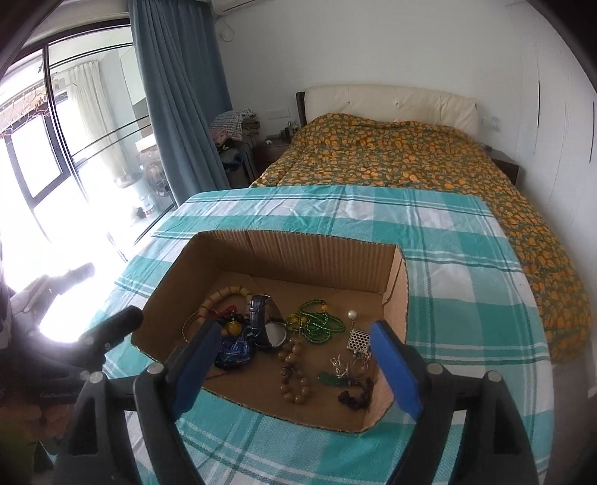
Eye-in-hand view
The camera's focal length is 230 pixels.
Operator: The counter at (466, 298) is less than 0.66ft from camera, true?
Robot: no
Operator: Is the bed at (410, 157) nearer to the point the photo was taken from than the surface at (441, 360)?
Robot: no
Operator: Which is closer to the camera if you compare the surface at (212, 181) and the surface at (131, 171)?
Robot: surface at (212, 181)
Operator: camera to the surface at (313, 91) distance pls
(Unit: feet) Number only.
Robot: 5.6
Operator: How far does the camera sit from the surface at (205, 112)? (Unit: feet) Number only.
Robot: 6.0
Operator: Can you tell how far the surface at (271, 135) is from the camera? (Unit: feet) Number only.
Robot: 7.4
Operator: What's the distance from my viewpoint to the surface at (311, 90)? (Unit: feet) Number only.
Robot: 5.7
